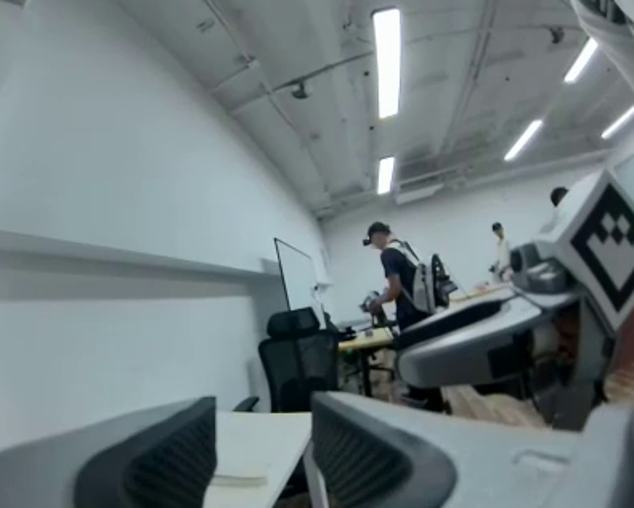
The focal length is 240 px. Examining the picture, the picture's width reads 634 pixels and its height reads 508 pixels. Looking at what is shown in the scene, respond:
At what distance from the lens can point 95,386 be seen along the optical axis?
1.618ft

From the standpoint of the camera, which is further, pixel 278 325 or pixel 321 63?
pixel 321 63

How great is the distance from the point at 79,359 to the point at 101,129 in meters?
0.838

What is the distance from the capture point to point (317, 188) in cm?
381.6

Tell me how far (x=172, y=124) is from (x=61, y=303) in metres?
1.060

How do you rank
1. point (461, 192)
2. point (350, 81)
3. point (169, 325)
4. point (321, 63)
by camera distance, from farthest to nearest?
1. point (461, 192)
2. point (350, 81)
3. point (321, 63)
4. point (169, 325)

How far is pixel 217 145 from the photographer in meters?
1.551

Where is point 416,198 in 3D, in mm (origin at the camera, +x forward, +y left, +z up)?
(4546, -1847, 1024)

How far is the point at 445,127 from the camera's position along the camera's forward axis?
10.978 feet

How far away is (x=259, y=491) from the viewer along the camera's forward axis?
1.272 ft

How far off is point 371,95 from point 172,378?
303.2 centimetres

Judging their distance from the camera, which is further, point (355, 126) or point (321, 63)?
point (355, 126)

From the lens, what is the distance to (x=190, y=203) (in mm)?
1069

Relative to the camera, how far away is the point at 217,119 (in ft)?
5.467

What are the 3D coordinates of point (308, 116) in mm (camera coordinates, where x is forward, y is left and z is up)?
(2482, 31, 1463)

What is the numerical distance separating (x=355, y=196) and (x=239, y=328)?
3.452 metres

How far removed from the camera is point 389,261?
6.595ft

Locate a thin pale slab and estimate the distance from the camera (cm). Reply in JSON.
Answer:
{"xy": [241, 478], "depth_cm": 40.3}
